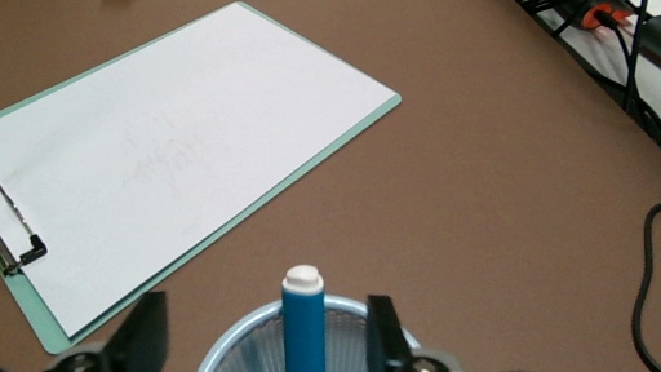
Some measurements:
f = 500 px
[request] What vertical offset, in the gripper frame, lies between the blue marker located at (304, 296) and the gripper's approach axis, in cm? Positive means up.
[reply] +0.5
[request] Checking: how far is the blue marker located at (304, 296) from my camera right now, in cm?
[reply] 16.9
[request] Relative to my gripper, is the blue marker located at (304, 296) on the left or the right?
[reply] right
